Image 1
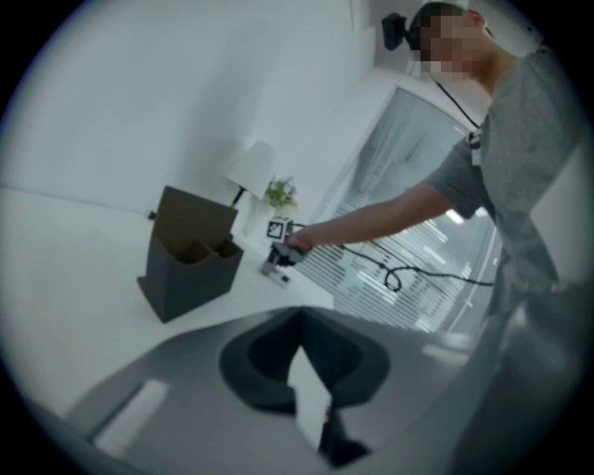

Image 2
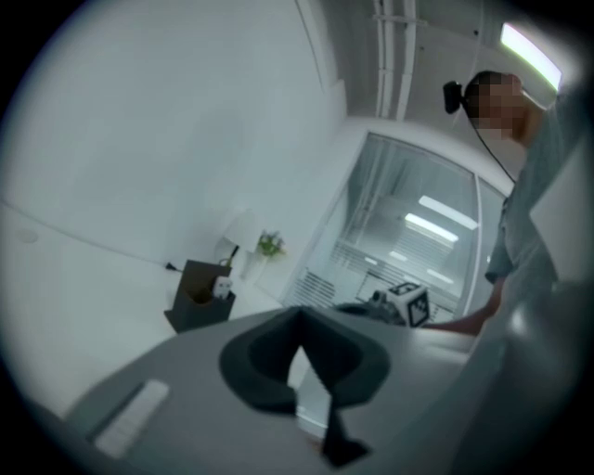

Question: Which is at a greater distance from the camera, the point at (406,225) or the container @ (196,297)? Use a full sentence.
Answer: Between the container @ (196,297) and the point at (406,225), the one that lies farther from the camera is the point at (406,225).

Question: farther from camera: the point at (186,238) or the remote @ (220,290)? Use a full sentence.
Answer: In this photo, of the point at (186,238) and the remote @ (220,290), the more distant one is the point at (186,238).

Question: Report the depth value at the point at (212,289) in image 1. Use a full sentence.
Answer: In camera coordinates, the point at (212,289) in image 1 has a depth of 218 millimetres.

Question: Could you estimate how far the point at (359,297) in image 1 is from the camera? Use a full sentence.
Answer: The image puts the point at (359,297) in image 1 at a depth of 689 millimetres.

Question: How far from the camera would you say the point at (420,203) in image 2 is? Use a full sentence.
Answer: The point at (420,203) in image 2 lies at roughly 790 millimetres from the camera.

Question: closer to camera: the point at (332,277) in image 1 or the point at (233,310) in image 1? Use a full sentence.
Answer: Looking at the point at (332,277) in image 1 and the point at (233,310) in image 1, the camera sits closer to the point at (233,310) in image 1.

